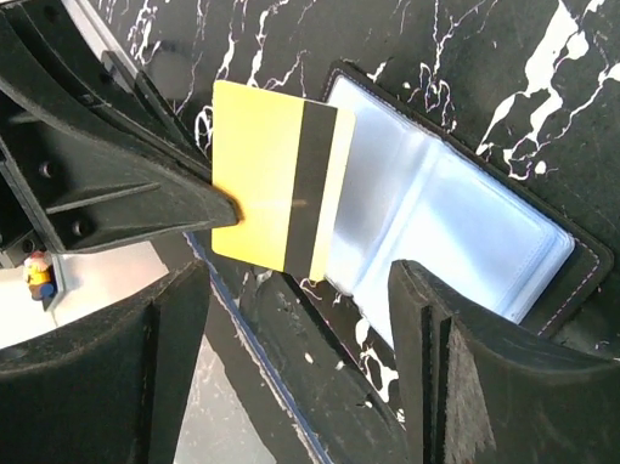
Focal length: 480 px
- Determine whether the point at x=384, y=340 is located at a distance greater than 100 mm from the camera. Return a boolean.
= True
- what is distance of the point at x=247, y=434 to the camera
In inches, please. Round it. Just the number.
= 15
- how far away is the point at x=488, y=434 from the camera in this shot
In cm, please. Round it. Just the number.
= 7
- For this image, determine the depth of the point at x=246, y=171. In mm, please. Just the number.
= 193
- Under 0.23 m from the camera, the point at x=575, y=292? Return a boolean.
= True
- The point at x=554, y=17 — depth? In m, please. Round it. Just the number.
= 0.16
